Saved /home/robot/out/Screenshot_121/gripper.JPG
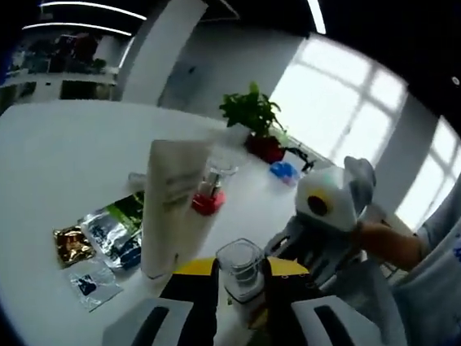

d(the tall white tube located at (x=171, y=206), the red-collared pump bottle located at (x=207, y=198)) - 0.051 meters
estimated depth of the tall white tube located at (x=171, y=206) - 0.119 meters
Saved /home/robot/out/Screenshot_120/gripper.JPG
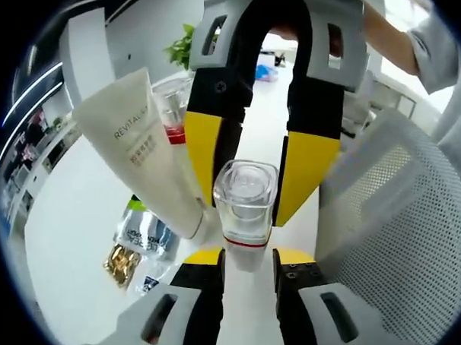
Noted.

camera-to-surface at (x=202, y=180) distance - 0.081 meters
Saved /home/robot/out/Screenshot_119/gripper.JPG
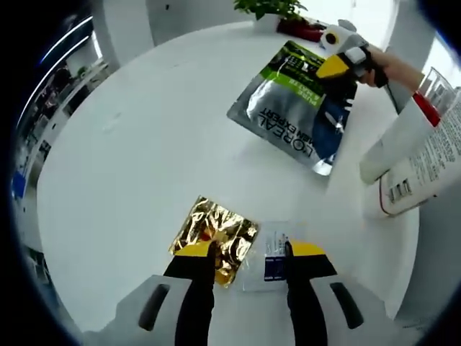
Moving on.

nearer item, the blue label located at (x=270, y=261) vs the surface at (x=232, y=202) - The blue label located at (x=270, y=261)
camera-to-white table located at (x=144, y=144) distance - 0.175 meters
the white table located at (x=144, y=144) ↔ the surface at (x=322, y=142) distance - 0.221 meters
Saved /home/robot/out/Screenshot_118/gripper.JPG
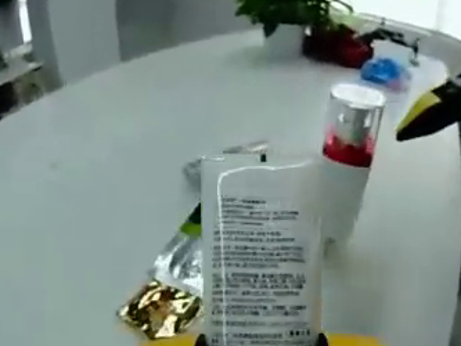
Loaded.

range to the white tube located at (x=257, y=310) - 0.100 meters
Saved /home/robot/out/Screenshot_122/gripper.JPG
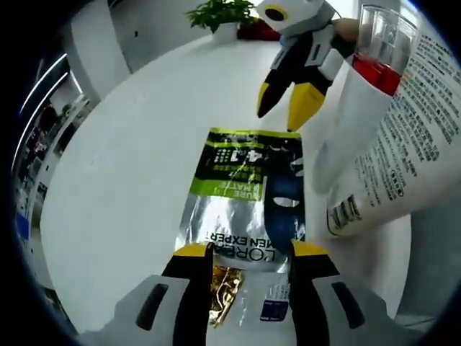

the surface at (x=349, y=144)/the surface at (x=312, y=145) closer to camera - The surface at (x=349, y=144)
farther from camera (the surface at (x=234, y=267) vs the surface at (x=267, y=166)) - The surface at (x=267, y=166)
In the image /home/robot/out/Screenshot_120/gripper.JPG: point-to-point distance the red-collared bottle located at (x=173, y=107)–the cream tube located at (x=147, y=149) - 0.043 meters
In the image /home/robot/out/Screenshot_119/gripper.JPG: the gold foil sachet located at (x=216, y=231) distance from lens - 0.126 meters
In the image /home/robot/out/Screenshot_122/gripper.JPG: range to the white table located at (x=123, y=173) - 0.180 meters
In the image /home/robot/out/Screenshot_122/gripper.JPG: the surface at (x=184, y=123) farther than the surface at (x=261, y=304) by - 0.120 meters
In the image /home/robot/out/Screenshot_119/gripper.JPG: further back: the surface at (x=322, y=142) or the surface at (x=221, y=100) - The surface at (x=221, y=100)
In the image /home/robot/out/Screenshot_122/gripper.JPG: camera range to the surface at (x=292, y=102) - 0.126 meters
